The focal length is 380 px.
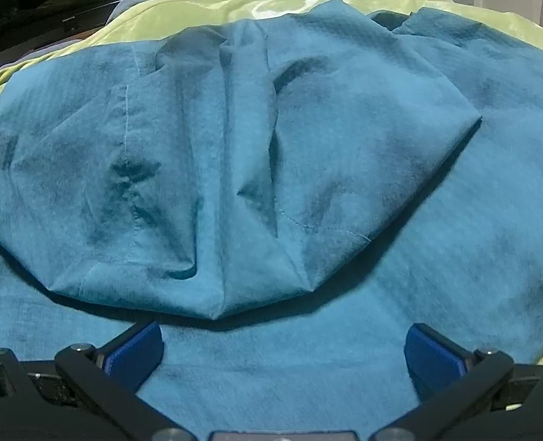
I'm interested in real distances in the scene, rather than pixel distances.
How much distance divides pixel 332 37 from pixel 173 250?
0.229 m

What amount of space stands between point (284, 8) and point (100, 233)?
0.492 metres

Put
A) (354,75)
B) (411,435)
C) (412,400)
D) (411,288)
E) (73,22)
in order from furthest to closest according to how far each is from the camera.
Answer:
1. (73,22)
2. (354,75)
3. (411,288)
4. (412,400)
5. (411,435)

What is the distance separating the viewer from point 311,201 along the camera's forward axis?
19.6 cm

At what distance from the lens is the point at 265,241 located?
176 millimetres

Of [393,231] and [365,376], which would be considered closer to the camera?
[365,376]

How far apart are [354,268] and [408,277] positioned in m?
0.028

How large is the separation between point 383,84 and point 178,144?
145mm

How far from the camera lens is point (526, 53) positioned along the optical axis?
0.283 meters

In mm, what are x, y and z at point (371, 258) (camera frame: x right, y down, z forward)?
(50, 19, 183)

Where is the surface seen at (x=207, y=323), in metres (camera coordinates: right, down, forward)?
(-0.029, 0.047, 0.164)

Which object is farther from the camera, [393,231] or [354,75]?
[354,75]

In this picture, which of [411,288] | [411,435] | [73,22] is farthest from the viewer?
[73,22]

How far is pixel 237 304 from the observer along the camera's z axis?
16.2 cm

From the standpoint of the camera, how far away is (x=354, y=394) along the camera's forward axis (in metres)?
0.128

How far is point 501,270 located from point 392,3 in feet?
2.027

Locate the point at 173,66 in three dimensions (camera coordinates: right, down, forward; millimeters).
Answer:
(-66, -105, 232)

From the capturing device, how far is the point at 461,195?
0.620ft

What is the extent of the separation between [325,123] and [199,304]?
0.440 feet

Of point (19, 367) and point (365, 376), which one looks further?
point (365, 376)

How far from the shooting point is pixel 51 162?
198 millimetres

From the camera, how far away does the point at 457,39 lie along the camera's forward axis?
31.0 cm

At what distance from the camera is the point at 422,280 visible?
16.8 centimetres
